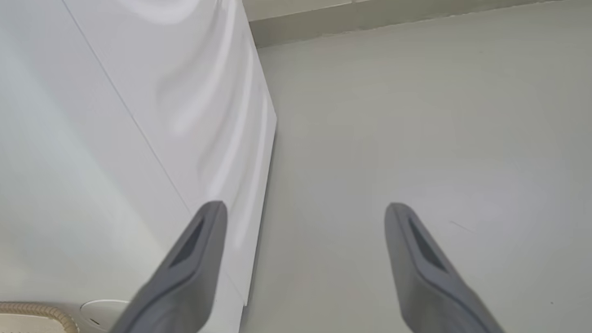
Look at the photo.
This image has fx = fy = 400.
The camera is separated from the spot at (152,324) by 68 mm.
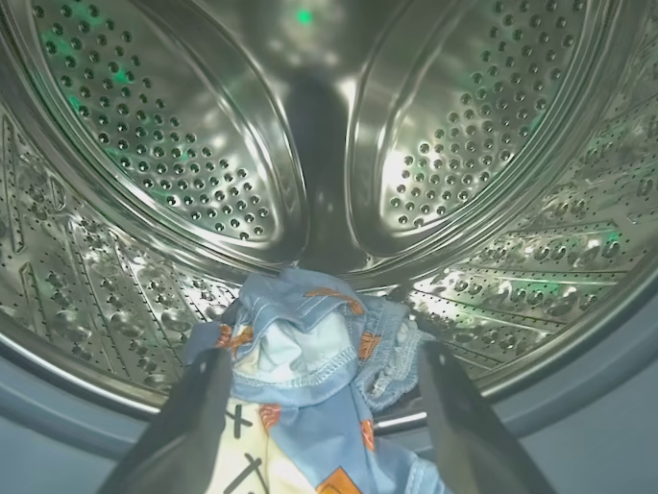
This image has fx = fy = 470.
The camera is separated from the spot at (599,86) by 406 mm.
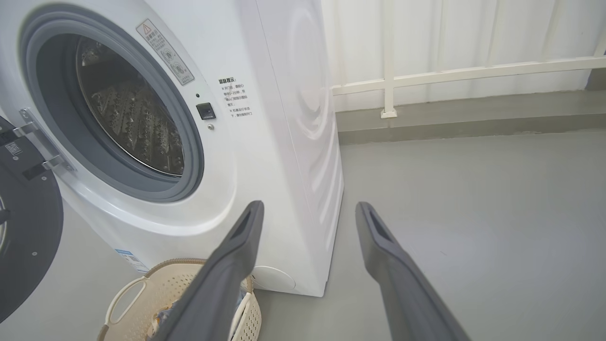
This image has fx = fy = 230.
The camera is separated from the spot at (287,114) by 342 mm.
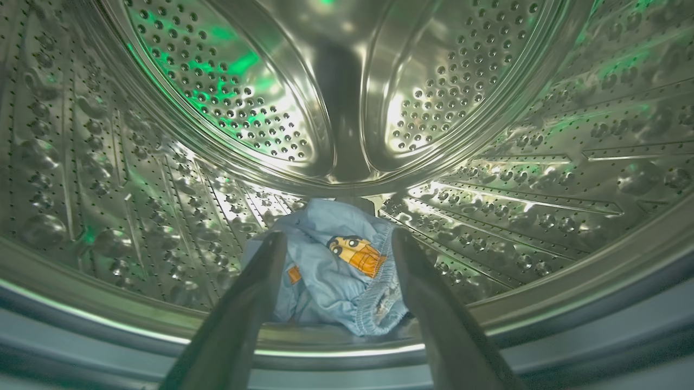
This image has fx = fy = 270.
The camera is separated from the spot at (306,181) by 411 mm.
